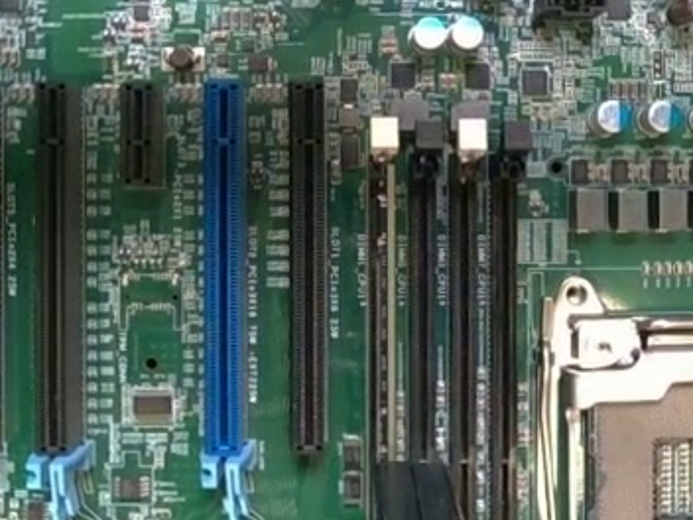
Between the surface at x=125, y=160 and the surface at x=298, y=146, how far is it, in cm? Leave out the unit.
4.3
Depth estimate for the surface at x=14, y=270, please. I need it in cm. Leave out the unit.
19.5
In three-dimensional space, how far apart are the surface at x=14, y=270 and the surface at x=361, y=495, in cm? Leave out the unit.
10.4
